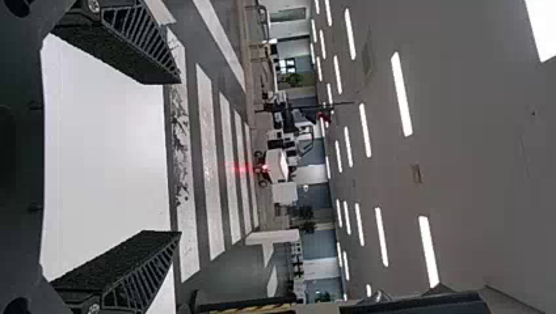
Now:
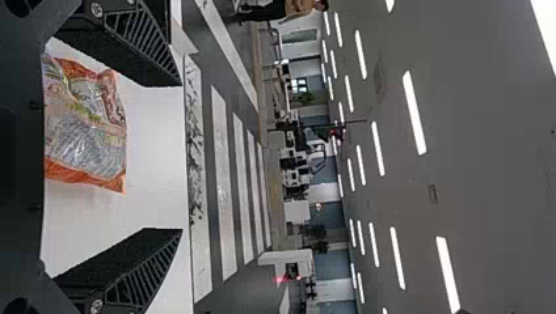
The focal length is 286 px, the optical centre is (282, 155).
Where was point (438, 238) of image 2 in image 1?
[421, 218]
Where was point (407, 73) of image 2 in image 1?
[395, 55]
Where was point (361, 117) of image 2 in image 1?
[349, 98]
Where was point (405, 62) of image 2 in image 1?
[395, 40]
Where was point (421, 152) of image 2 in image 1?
[407, 134]
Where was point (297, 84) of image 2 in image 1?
[285, 65]
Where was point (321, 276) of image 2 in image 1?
[308, 255]
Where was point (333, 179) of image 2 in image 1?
[321, 161]
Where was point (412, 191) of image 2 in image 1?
[397, 172]
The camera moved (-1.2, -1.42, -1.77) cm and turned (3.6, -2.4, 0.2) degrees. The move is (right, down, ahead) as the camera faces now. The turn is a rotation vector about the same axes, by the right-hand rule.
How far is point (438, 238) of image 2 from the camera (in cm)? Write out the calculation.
In image 1: (421, 218)
Lens distortion: small
Without the rotation = (421, 218) rotated by (-3.6, 2.4, -0.2) degrees = (439, 238)
Disparity in x = 439 - 438 = 1 px, too small to triangulate
Depth by eye ≈ 380.5 cm
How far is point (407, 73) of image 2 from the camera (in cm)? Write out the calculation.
In image 1: (395, 55)
Lens distortion: small
Without the rotation = (395, 55) rotated by (-3.6, 2.4, -0.2) degrees = (406, 73)
Disparity in x = 406 - 407 = -1 px, too small to triangulate
Depth by eye ≈ 428.6 cm
